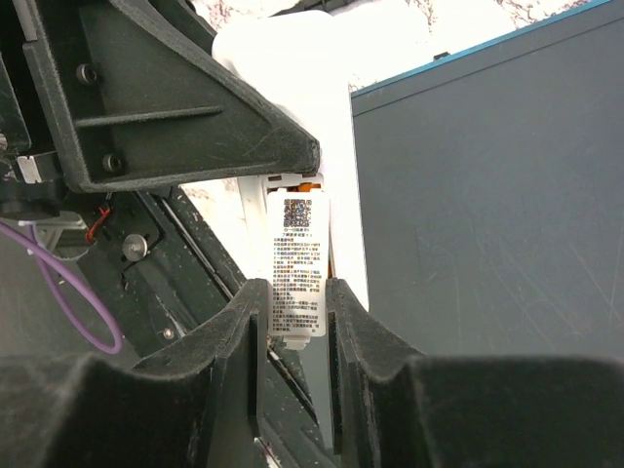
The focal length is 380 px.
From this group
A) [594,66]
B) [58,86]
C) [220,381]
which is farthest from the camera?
[594,66]

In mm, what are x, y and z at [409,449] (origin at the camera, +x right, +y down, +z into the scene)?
(9, 20, 36)

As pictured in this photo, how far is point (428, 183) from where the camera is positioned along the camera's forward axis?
0.311 meters

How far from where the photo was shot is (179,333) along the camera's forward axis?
41.0 centimetres

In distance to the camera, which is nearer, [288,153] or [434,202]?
[288,153]

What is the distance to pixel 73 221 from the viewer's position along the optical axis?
0.440 m

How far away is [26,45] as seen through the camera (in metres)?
0.118

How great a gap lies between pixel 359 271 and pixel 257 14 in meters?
0.339

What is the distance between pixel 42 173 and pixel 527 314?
1.045ft

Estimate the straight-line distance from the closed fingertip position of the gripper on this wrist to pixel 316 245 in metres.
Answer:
0.018

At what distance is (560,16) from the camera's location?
0.286 m

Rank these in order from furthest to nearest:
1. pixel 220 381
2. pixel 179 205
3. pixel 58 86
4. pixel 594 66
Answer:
pixel 179 205
pixel 594 66
pixel 58 86
pixel 220 381

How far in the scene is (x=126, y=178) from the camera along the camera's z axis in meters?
0.138

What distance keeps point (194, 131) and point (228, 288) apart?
0.294m

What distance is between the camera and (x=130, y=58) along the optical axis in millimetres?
128

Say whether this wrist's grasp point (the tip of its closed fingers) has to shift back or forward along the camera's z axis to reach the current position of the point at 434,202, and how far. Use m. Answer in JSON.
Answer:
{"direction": "forward", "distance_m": 0.162}

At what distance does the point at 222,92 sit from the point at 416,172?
0.712 feet

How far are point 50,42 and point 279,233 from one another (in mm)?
94

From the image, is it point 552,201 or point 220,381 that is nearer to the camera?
point 220,381

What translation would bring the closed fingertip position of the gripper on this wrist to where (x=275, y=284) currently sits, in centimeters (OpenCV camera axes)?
(-0.9, -0.1, -0.3)

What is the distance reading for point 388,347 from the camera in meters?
0.078

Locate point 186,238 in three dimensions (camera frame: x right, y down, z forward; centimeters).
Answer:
(-14.0, 0.3, 41.9)

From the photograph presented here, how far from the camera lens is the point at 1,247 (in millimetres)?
459

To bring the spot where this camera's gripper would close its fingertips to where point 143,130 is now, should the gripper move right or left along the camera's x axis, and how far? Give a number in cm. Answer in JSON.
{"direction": "left", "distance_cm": 5.6}

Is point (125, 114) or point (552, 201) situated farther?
point (552, 201)

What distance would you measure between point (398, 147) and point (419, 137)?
0.061ft

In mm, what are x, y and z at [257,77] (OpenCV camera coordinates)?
(-20, -55, 133)
